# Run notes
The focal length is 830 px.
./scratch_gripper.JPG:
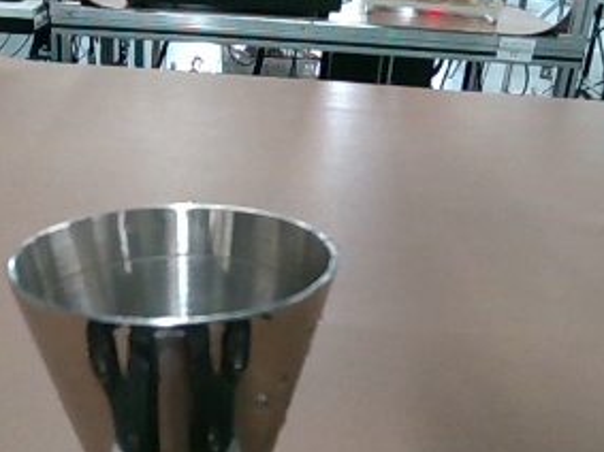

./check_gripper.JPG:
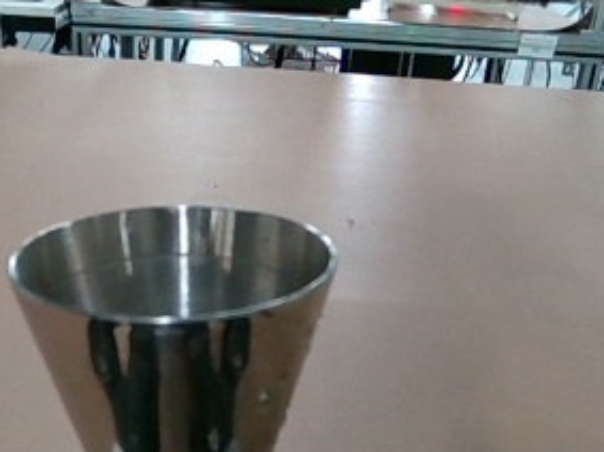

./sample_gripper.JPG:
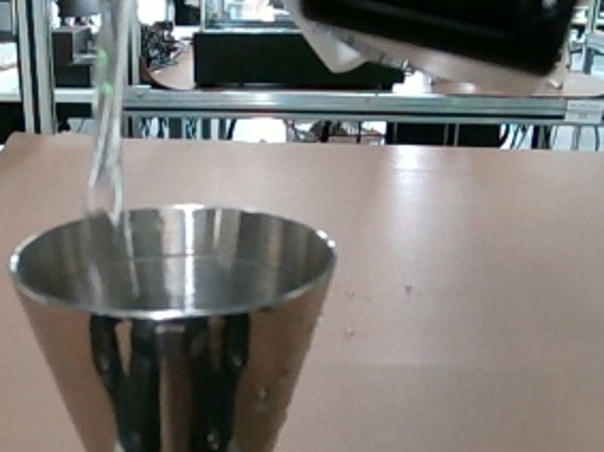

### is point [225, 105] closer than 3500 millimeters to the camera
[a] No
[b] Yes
b

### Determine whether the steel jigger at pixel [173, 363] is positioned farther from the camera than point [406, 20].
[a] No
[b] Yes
a

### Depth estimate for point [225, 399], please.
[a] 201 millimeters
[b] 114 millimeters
b

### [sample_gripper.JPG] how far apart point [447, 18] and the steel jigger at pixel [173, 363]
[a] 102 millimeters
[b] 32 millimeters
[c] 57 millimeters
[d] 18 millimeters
a

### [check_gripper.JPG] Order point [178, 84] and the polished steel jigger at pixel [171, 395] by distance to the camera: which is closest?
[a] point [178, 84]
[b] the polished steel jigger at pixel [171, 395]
b

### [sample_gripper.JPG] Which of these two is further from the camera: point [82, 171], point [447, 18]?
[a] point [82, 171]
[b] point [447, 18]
a

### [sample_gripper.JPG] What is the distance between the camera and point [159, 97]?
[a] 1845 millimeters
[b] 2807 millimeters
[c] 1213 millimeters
a

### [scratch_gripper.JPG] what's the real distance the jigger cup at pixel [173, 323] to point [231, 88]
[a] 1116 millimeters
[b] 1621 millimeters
a

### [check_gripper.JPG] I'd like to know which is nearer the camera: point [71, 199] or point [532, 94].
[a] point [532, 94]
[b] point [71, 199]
b

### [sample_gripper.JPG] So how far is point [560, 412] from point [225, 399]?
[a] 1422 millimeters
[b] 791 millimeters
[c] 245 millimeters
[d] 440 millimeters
d

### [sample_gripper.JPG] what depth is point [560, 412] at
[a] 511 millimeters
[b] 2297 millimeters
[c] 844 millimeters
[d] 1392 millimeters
a

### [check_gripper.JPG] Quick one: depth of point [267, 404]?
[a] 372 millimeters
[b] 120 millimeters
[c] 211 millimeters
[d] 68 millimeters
b

